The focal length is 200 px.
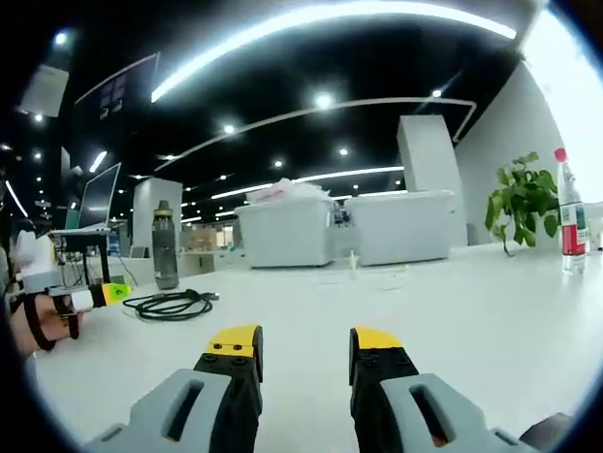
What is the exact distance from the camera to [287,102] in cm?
277.5

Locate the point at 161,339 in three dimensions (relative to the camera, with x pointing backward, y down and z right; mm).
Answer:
(-181, 137, -176)

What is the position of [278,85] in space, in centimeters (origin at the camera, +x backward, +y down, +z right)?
(-239.6, -199.0, -34.6)

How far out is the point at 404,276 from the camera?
45.0 centimetres

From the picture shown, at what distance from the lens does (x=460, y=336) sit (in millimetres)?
136

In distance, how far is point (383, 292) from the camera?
35.5cm

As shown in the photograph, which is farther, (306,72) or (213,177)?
(213,177)

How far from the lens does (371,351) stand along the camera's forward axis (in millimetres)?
74

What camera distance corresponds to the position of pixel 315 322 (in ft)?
0.831

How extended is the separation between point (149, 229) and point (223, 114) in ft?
10.437

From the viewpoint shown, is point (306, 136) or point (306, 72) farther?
point (306, 136)

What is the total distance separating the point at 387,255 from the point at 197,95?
323.0cm

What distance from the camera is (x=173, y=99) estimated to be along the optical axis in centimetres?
221.8

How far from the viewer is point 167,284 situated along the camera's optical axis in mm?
460

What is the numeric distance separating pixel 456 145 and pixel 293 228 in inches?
180.24

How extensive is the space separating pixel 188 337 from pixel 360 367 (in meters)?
0.229
